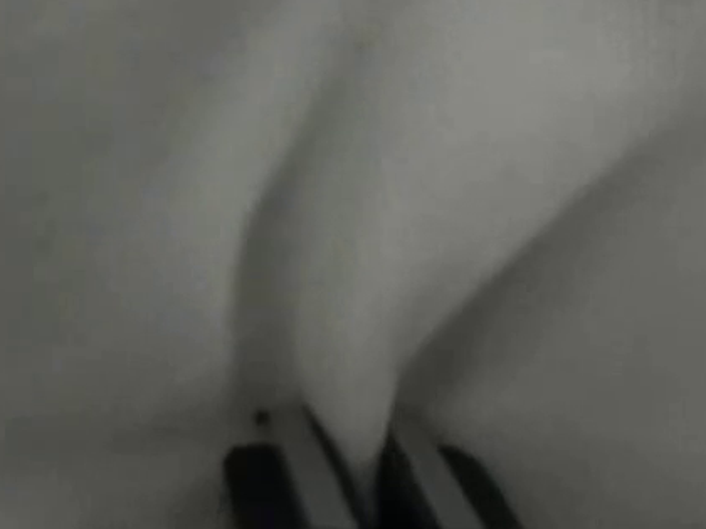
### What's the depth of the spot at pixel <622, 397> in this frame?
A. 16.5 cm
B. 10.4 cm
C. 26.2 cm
A

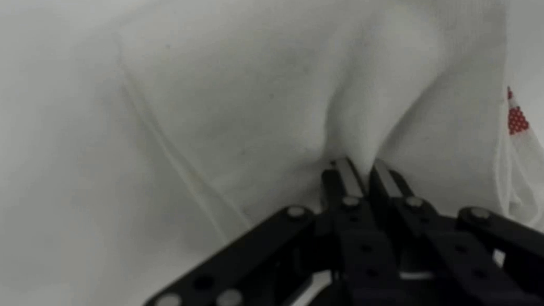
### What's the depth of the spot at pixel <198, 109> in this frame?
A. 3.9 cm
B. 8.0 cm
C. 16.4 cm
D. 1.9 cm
C

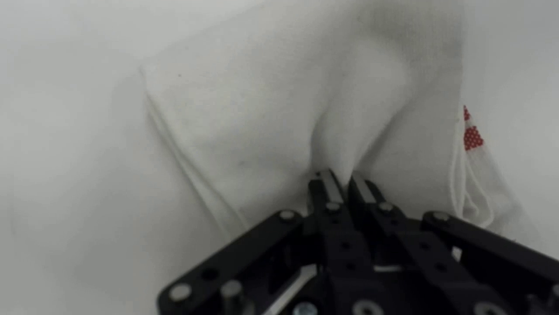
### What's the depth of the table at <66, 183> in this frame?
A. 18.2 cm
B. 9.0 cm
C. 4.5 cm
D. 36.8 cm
A

